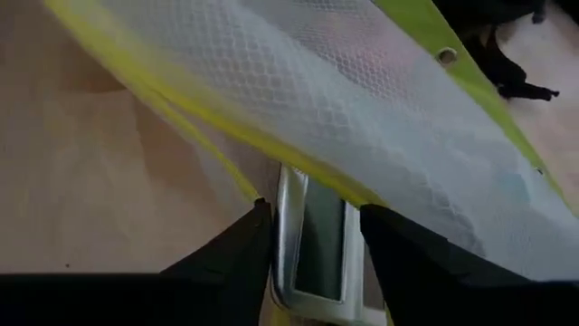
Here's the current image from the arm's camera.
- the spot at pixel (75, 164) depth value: 14 cm
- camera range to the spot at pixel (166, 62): 11 cm
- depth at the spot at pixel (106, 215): 14 cm
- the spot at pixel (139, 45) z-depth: 11 cm
